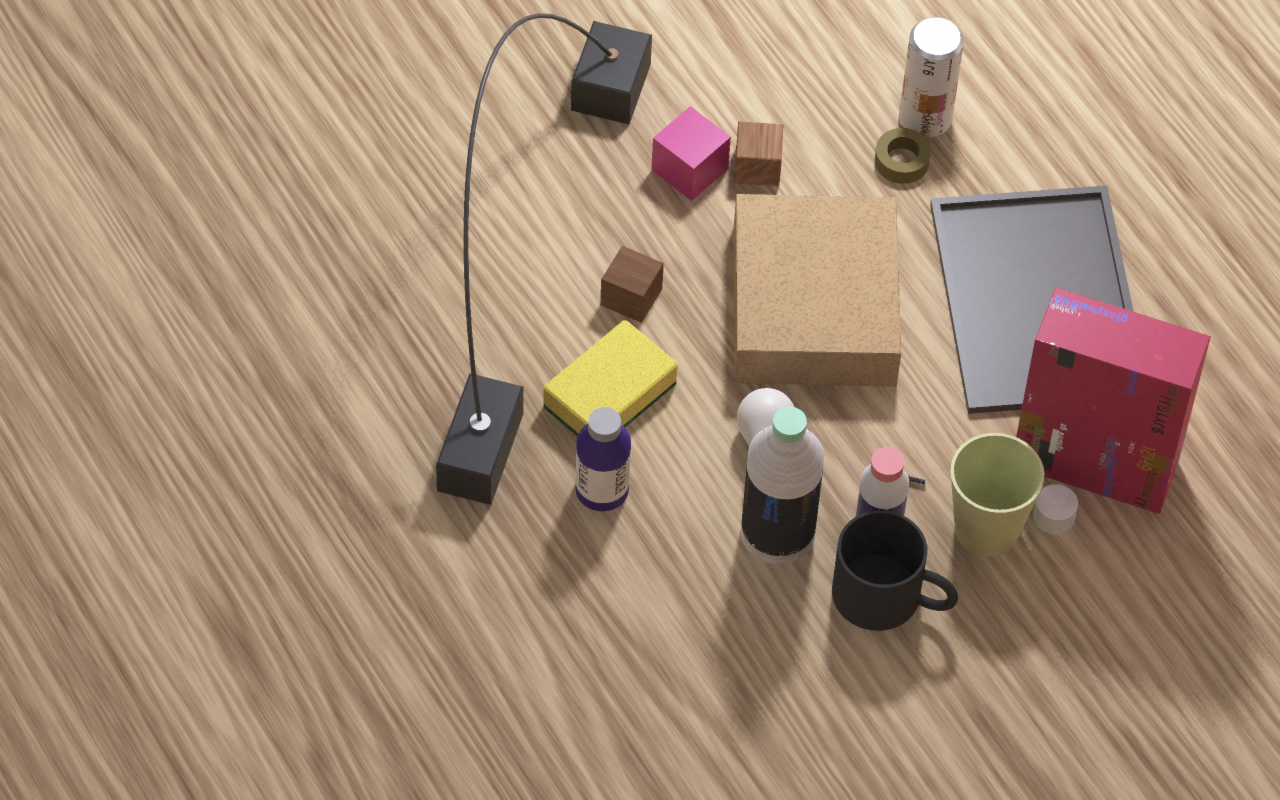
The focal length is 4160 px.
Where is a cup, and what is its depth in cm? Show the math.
Location: (993, 491)
Endpoints: (997, 433), (997, 555)
Size in the image = 555 − 433 = 122 px
Real size ≈ 11.5 cm
Distance from the camera = focal length × real size / size in the image = 4160 × 11.5 / 122 = 392.1 cm
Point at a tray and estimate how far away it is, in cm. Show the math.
Location: (1019, 277)
Endpoints: (949, 308), (1125, 277)
Size in the image = √((1125 − 949)² + (308 − 277)²) = 179 px
Real size ≈ 17.7 cm
Distance from the camera = focal length × real size / size in the image = 4160 × 17.7 / 179 = 411.4 cm
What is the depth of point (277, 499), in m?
3.878
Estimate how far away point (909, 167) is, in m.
4.083
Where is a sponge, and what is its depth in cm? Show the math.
Location: (611, 379)
Endpoints: (563, 424), (656, 346)
Size in the image = √((656 − 563)² + (424 − 346)²) = 121 px
Real size ≈ 11.7 cm
Distance from the camera = focal length × real size / size in the image = 4160 × 11.7 / 121 = 402.2 cm
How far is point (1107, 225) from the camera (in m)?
4.063
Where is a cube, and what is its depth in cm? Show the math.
Location: (631, 284)
Endpoints: (619, 312), (644, 255)
Size in the image = √((644 − 619)² + (312 − 255)²) = 62 px
Real size ≈ 6.0 cm
Distance from the camera = focal length × real size / size in the image = 4160 × 6.0 / 62 = 402.6 cm
